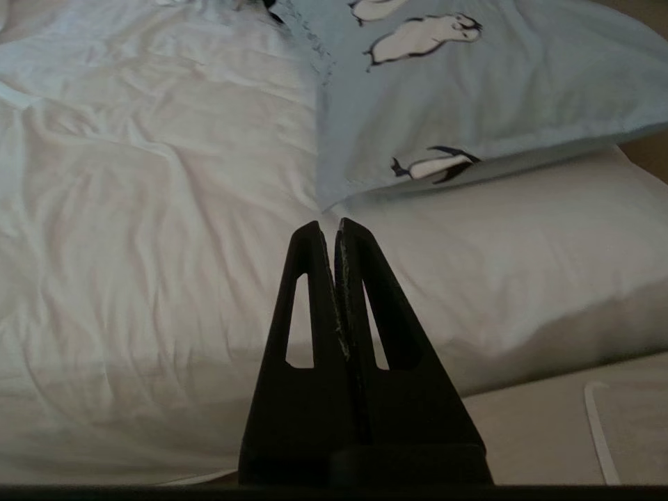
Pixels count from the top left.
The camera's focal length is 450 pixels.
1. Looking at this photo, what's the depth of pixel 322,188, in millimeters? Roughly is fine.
Roughly 406 mm from the viewpoint.
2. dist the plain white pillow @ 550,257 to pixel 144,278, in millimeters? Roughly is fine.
About 398 mm, straight-line.
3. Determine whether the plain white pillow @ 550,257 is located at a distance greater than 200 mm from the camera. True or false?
true
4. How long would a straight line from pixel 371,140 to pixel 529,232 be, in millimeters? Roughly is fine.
The distance is about 196 mm.
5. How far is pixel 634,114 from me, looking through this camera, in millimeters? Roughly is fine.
I'd say 431 mm.
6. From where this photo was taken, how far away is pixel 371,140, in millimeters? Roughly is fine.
Depth: 410 mm.
